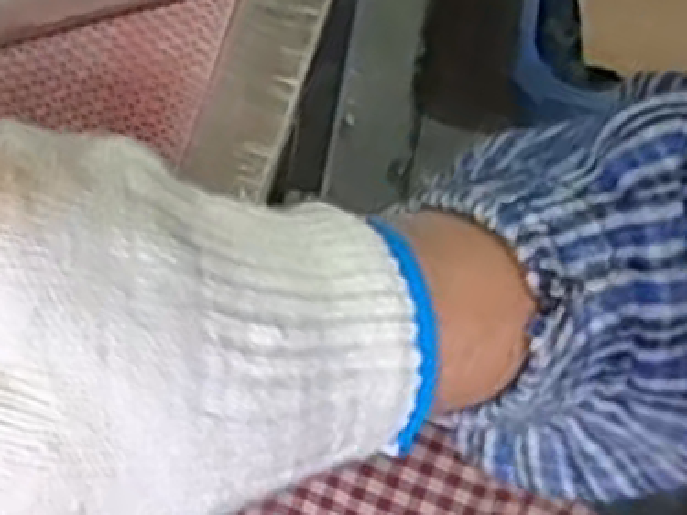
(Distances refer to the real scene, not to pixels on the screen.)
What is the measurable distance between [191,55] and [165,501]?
1.013ft

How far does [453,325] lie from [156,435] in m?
0.063

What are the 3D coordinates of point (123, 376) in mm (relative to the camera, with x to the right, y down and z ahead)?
(-36, 20, 186)

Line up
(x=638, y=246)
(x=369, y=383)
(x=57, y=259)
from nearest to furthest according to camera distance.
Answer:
(x=57, y=259) < (x=369, y=383) < (x=638, y=246)

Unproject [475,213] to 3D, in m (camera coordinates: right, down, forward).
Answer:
(0.026, -0.009, 0.243)

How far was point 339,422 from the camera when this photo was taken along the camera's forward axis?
21.1cm

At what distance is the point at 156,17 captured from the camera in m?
0.478

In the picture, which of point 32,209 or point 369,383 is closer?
point 32,209

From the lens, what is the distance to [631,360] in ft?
0.824

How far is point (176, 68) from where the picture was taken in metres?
0.472

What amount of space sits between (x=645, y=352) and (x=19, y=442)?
131 mm

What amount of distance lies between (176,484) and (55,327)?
0.034 meters

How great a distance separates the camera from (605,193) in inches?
9.80

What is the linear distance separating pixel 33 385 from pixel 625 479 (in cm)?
14.7

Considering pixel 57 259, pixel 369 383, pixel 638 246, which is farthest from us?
pixel 638 246

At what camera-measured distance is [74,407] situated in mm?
184

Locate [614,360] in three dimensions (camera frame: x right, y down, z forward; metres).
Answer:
(0.054, 0.020, 0.252)

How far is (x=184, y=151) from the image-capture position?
46.2cm

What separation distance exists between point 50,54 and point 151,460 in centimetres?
31.6

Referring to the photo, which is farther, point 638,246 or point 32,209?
point 638,246

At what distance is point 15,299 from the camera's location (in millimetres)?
182

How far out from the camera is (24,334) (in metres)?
0.182
